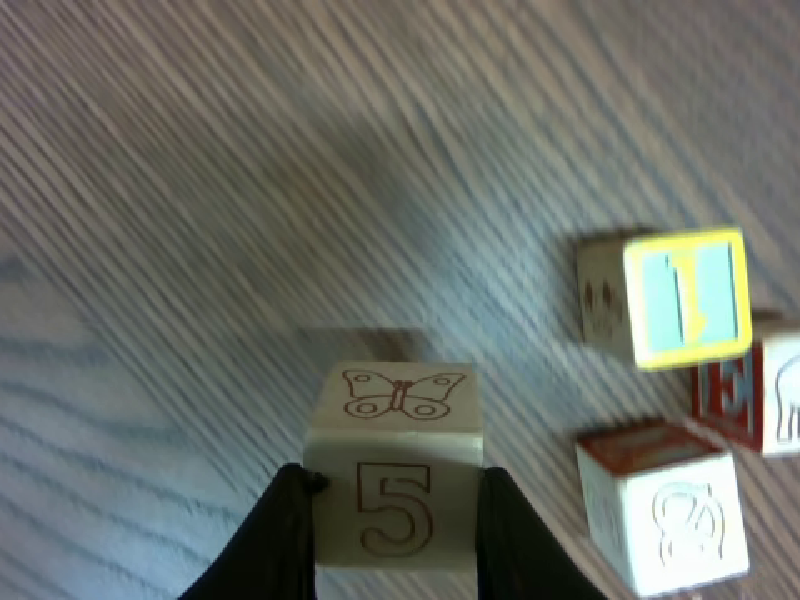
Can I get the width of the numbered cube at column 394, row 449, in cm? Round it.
~3 centimeters
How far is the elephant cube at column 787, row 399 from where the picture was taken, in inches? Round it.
~5 inches
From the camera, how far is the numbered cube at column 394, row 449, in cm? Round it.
~9 centimeters
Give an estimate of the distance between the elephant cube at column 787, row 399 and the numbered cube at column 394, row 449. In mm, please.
~101 millimeters
